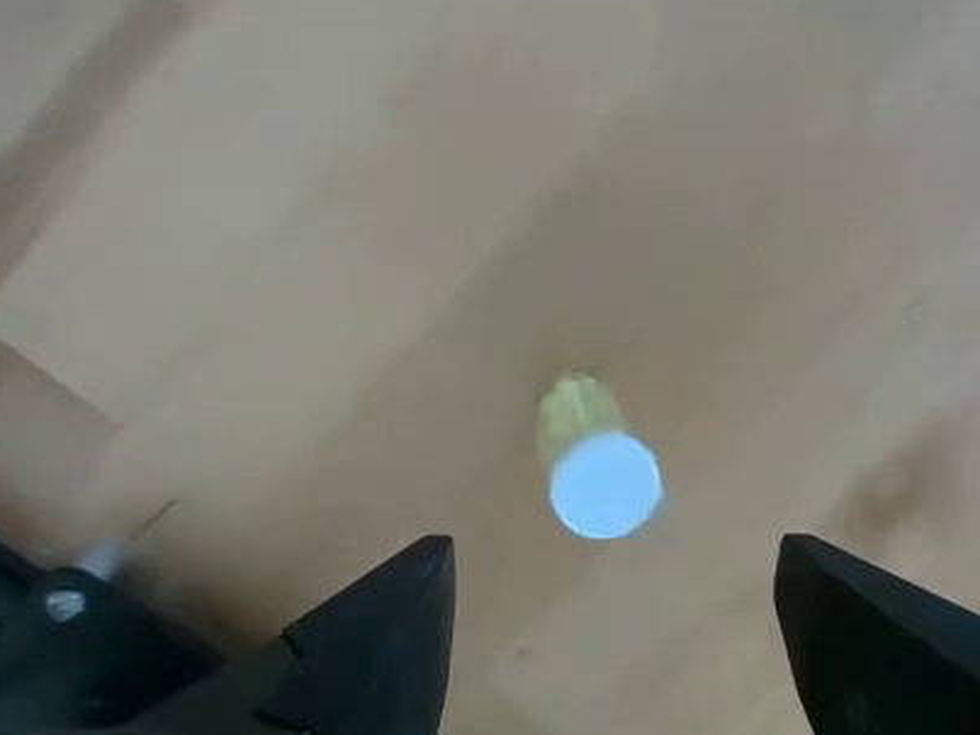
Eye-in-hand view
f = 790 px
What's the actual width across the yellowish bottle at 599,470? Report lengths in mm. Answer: 25mm
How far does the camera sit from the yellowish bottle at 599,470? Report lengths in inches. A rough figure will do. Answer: 8in
